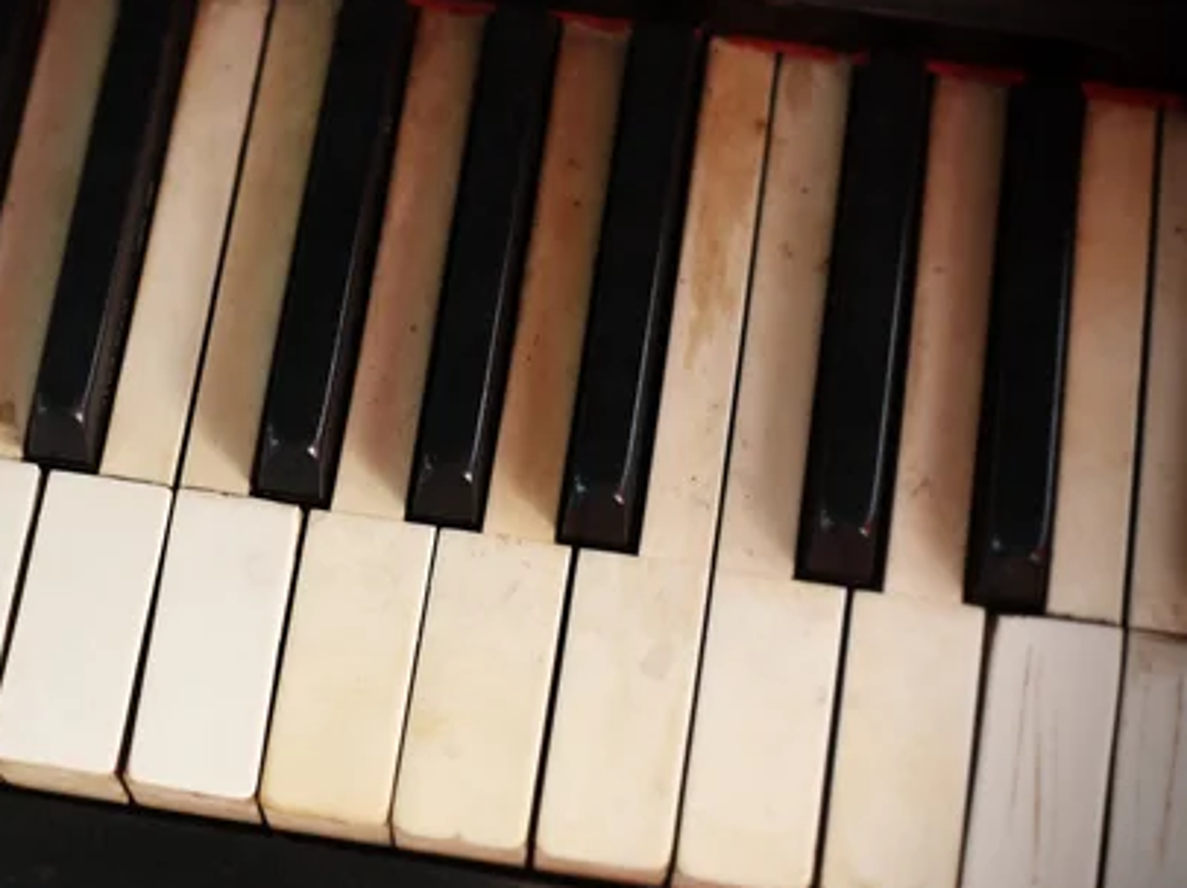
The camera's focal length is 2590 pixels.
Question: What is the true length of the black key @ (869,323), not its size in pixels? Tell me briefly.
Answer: Somewhere around 9.2 cm.

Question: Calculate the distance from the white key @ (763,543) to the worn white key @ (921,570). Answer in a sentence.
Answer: My estimate is 2.7 cm.

